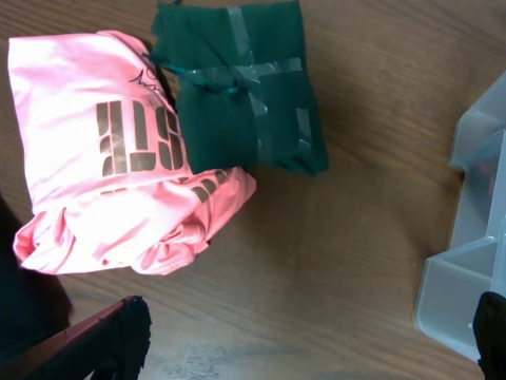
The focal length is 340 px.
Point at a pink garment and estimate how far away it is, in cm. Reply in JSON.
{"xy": [130, 212], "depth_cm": 26.2}
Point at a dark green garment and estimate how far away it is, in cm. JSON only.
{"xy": [233, 137], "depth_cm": 27.9}
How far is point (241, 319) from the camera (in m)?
0.294
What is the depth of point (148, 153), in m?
0.274
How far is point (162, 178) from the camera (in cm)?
27.3
